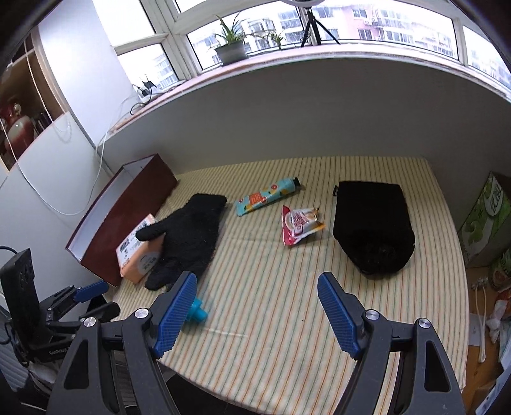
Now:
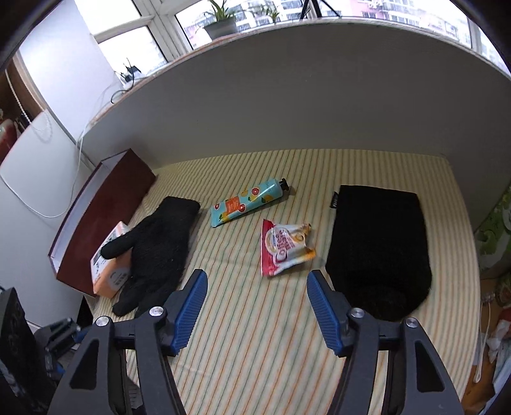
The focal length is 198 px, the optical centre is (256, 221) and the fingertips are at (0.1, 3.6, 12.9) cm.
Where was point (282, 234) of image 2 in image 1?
[298, 215]
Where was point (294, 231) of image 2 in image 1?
[307, 212]
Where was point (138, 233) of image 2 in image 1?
[171, 221]
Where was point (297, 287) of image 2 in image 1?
[312, 252]
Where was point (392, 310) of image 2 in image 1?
[387, 258]
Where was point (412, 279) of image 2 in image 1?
[401, 240]
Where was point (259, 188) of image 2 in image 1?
[277, 184]
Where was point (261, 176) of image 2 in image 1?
[277, 177]
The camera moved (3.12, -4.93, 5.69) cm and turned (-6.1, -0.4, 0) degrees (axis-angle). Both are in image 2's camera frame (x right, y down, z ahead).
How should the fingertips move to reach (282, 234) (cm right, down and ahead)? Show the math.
Same point in image 1: (298, 215)
Lens distortion: small
Without the rotation = (298, 215) rotated by (6.1, 0.4, 0) degrees = (300, 194)
Shift in y = 194 − 234 = -40 px
Pixels from centre = 194 − 221 = -27 px
Depth = (focal length × move down − pixels from centre × move ahead) / shift = (198 × (-4.93) − (-27) × 5.69) / (-40) = (-976.14 − (-153.63)) / (-40) = -822.51 / (-40) = 20.6 cm
Right of the camera = (x − centre x) × depth / focal length = (282 − 256) × 20.6 / 198 = 2.7 cm
Down from the camera = (y − centre y) × depth / focal length = (234 − 221) × 20.6 / 198 = 1.4 cm
Offset = (right, down, depth) − fingertips = (2.7, 1.4, 20.6) − (0.1, 3.6, 12.9) = (2.6, -2.2, 7.7) cm
Between the fingers? no
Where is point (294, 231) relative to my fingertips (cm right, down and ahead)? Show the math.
Same point in image 1: (307, 212)
Lens distortion: small
Without the rotation = (307, 212) rotated by (6.1, 0.4, 0) degrees = (309, 191)
Shift in y = 191 − 231 = -40 px
Pixels from centre = 191 − 221 = -30 px
Depth = (focal length × move down − pixels from centre × move ahead) / shift = (198 × (-4.93) − (-30) × 5.69) / (-40) = (-976.14 − (-170.7)) / (-40) = -805.44 / (-40) = 20.1 cm
Right of the camera = (x − centre x) × depth / focal length = (294 − 256) × 20.1 / 198 = 3.9 cm
Down from the camera = (y − centre y) × depth / focal length = (231 − 221) × 20.1 / 198 = 1.0 cm
Offset = (right, down, depth) − fingertips = (3.9, 1.0, 20.1) − (0.1, 3.6, 12.9) = (3.8, -2.6, 7.2) cm
Between the fingers? no
